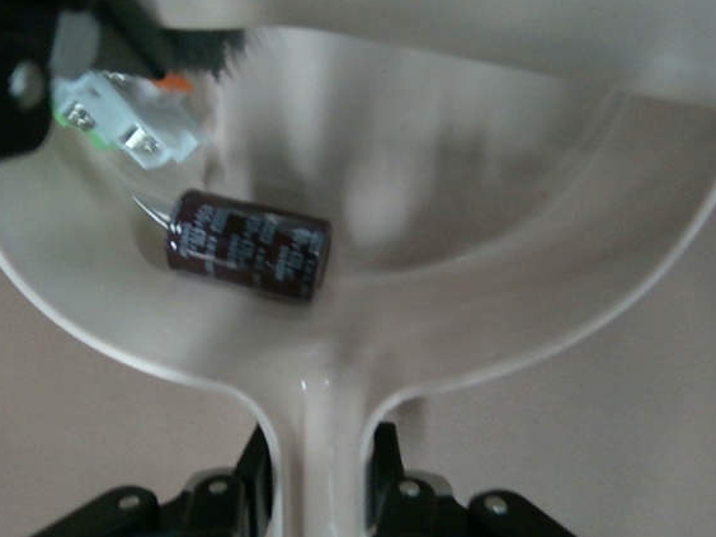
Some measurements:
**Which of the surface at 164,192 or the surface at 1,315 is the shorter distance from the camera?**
the surface at 164,192

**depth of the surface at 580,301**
around 14 cm

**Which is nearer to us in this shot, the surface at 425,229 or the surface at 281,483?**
the surface at 281,483

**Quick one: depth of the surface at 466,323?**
around 15 cm

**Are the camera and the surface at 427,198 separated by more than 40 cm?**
no

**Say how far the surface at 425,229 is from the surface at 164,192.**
around 9 cm

